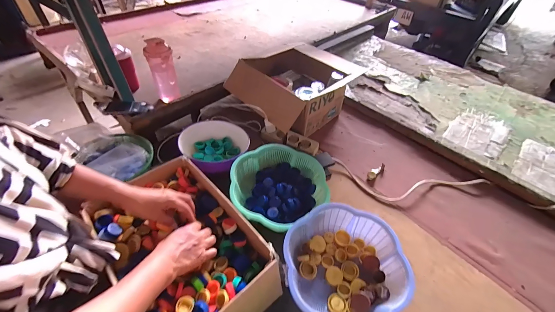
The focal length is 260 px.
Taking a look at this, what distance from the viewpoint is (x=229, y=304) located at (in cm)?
45.4

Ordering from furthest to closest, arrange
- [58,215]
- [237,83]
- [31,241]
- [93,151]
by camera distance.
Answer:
[237,83], [93,151], [58,215], [31,241]

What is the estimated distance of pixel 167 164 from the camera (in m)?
0.661

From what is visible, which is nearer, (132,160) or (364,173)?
(132,160)

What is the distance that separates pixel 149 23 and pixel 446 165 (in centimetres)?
161.8

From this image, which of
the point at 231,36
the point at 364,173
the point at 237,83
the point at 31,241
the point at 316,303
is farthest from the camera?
the point at 231,36

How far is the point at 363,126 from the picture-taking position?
1.005 m

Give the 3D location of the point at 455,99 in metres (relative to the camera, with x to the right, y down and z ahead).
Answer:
(0.768, -0.244, 1.121)

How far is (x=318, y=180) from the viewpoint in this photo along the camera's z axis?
2.427 feet

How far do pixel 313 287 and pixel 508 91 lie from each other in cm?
130.0

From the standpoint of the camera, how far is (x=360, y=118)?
1026 millimetres

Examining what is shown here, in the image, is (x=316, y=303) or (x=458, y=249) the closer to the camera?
(x=316, y=303)

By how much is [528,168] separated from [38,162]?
1.271 m

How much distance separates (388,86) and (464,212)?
0.621 meters

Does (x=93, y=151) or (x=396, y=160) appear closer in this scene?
(x=93, y=151)

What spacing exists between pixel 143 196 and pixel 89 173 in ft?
0.332

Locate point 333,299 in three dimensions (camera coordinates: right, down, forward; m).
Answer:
(0.121, 0.310, 0.563)

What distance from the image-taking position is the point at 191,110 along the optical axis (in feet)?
3.134

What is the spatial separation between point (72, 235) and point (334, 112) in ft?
2.823

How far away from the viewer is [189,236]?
50.1 cm

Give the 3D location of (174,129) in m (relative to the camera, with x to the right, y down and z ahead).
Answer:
(-0.367, -0.096, 0.929)

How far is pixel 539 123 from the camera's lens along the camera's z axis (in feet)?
3.372

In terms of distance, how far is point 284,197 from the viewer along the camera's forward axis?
71.5 cm
